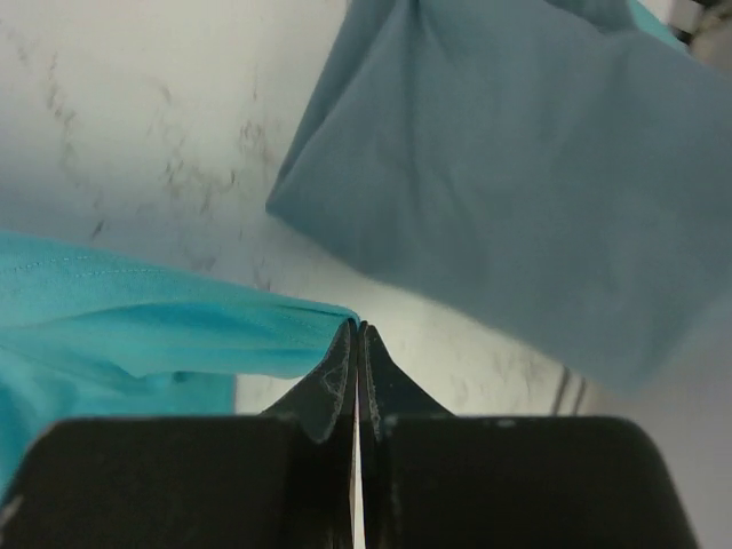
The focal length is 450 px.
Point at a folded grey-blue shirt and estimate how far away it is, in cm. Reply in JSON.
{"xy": [515, 172], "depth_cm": 22.7}
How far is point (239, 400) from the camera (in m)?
0.27
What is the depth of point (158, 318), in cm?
19.2
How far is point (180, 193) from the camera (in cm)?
24.9
